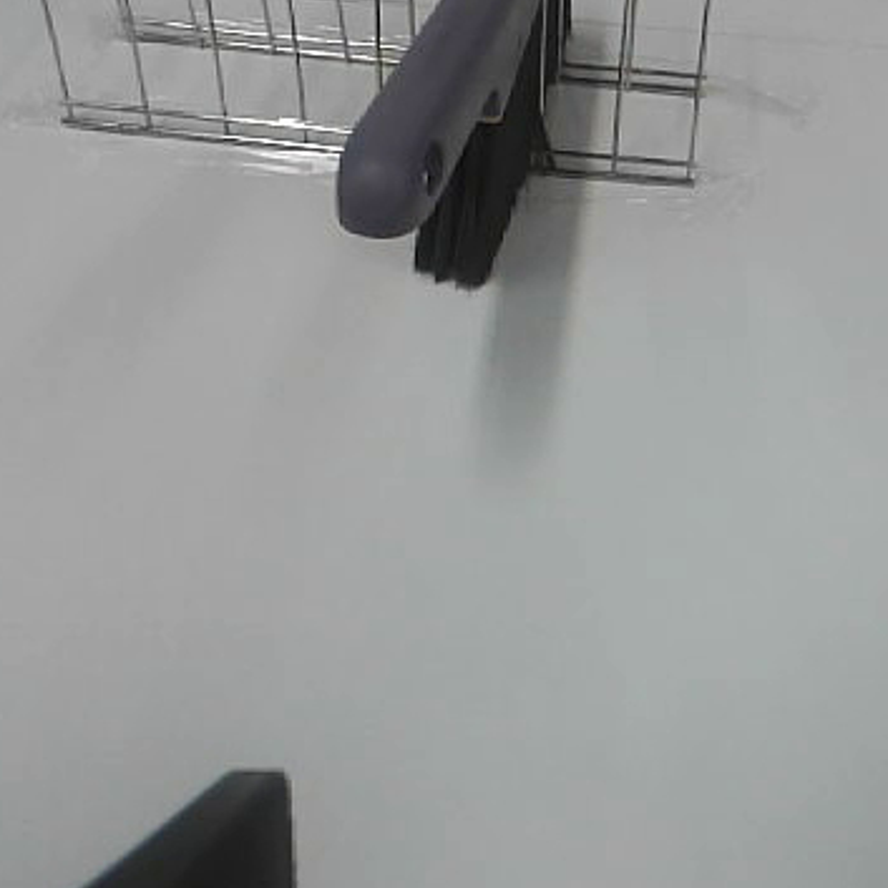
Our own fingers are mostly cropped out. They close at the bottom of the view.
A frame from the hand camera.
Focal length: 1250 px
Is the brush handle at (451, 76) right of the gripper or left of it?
left
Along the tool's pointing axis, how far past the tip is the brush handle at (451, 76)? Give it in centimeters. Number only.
33.9
